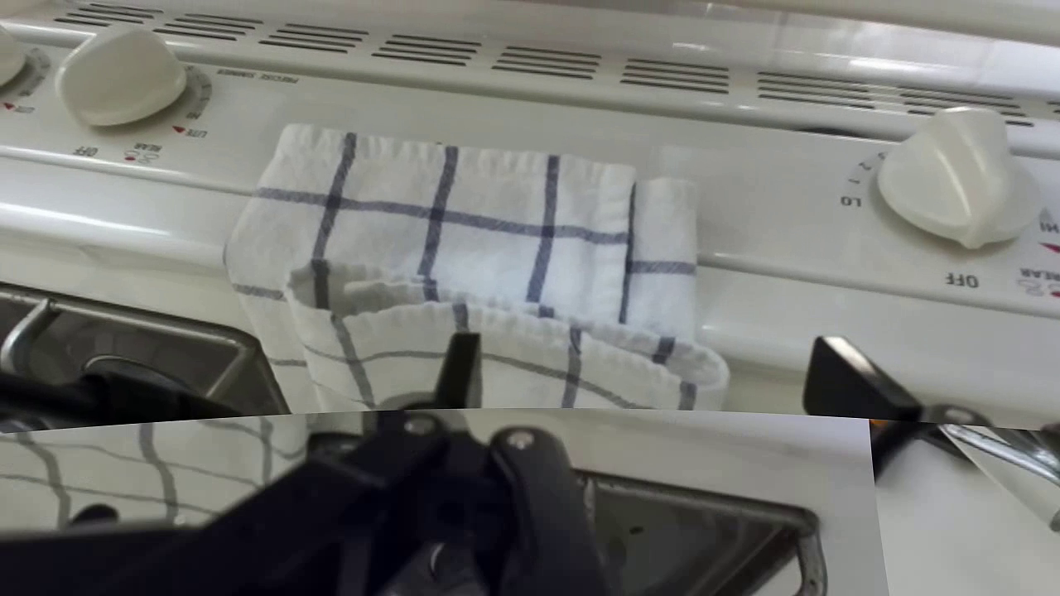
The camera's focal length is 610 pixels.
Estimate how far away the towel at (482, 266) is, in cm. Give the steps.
Real size ≈ 15.8 cm
Edges: (227, 269), (694, 265)
Size in the image = √((694 − 227)² + (269 − 265)²) = 467 px
Distance from the camera = focal length × real size ÷ size in the image = 610 × 15.8 ÷ 467 = 20.6 cm
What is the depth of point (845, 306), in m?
0.192
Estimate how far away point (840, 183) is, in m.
0.218
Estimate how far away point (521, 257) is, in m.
0.197
